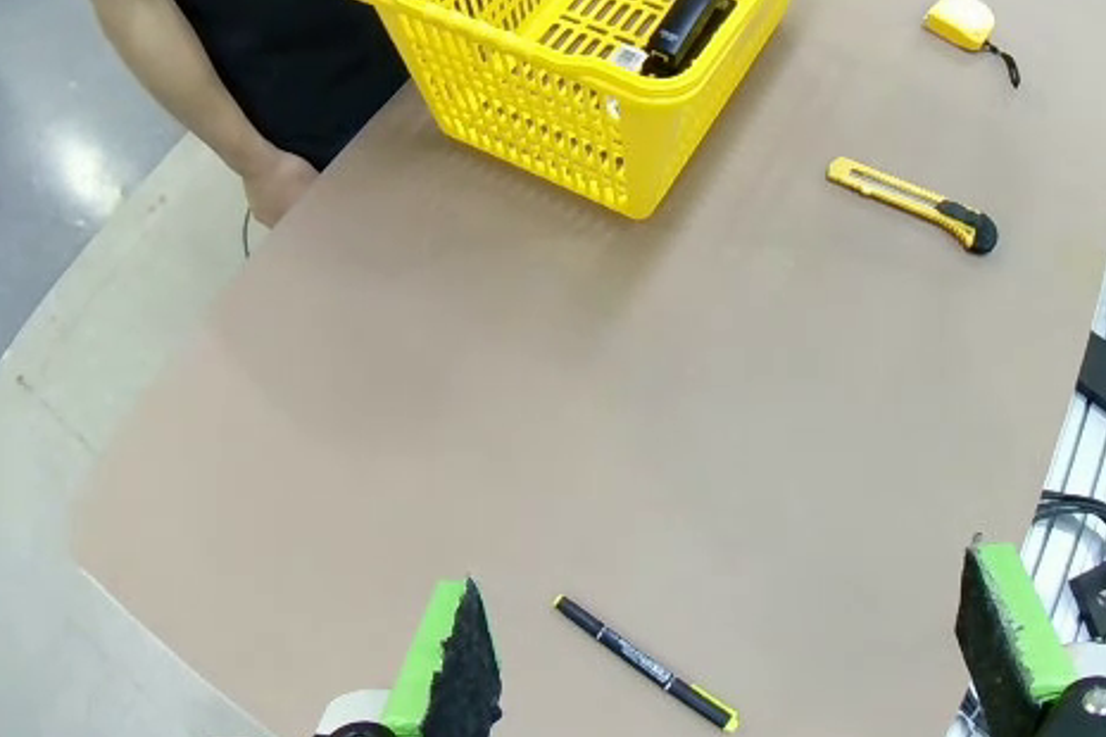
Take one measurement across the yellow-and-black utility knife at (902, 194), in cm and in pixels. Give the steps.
Real size ≈ 14.6 cm
Opposite edges: (832, 159), (996, 242)
Size in pixels = √((996 - 832)² + (242 - 159)²) = 184 px
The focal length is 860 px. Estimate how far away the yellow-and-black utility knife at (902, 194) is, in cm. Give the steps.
Distance = focal length × real size / size in pixels = 860 × 14.6 / 184 = 68.2 cm
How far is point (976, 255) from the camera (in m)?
0.648
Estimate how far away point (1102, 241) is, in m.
0.665
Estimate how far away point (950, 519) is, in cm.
54.8
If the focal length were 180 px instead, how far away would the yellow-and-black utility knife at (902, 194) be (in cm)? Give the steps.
Distance = focal length × real size / size in pixels = 180 × 14.6 / 184 = 14.3 cm
